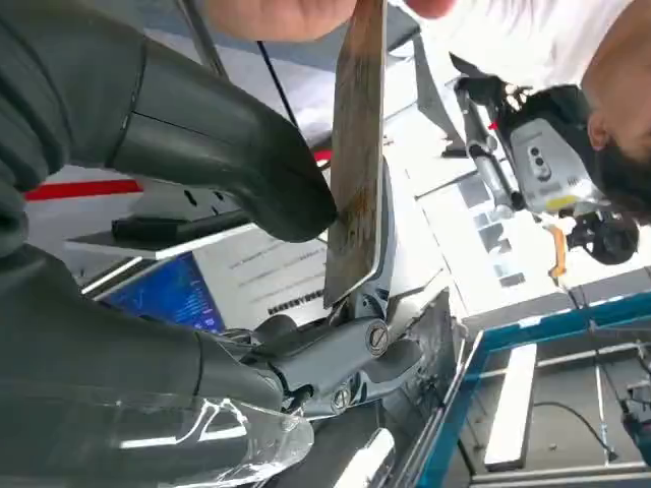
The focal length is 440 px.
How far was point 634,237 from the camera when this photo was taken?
171.4 cm

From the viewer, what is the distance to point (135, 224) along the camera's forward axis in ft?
3.596

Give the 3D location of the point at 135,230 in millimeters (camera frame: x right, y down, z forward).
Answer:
(-463, -33, 1078)

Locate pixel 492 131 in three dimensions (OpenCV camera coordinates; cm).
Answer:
(72.9, -49.0, 190.5)

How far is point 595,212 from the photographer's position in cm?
172.8

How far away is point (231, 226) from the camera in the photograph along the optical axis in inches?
43.65

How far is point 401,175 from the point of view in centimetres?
625.0

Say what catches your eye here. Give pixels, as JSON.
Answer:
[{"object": "card", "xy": [355, 153]}]

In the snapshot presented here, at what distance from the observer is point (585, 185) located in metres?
1.563

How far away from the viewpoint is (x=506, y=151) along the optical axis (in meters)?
1.827

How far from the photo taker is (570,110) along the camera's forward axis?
1.584 meters
